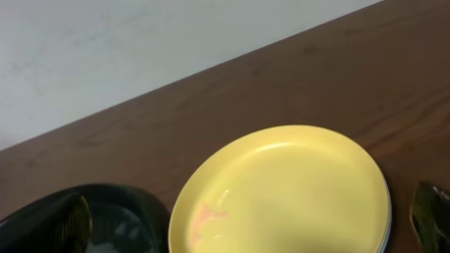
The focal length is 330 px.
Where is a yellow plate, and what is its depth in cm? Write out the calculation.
Position in the image: (282, 208)
Opposite edges: (177, 201), (389, 201)
Size in the image = 389 - 177 = 212 px
Actual size ≈ 19.0 cm
Distance = focal length × actual size / size in the image = 330 × 19.0 / 212 = 29.6 cm
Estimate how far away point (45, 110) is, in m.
0.67
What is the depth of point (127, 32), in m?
0.60
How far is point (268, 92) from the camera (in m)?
0.49
